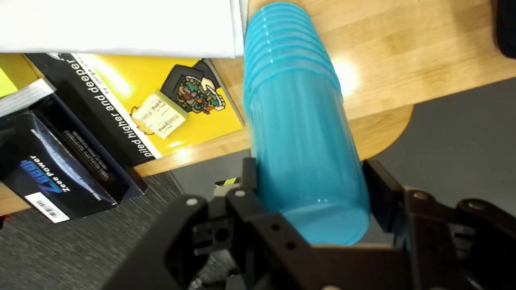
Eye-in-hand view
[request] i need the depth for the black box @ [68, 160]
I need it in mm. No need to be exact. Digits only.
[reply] 387
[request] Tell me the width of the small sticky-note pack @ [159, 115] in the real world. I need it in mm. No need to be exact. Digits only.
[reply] 51
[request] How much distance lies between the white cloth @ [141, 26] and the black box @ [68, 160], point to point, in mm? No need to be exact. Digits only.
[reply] 210
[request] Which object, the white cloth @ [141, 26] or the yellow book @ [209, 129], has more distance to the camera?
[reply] yellow book
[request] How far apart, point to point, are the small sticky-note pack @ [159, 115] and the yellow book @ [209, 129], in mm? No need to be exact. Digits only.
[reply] 66
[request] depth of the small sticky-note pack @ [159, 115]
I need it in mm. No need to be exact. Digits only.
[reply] 380
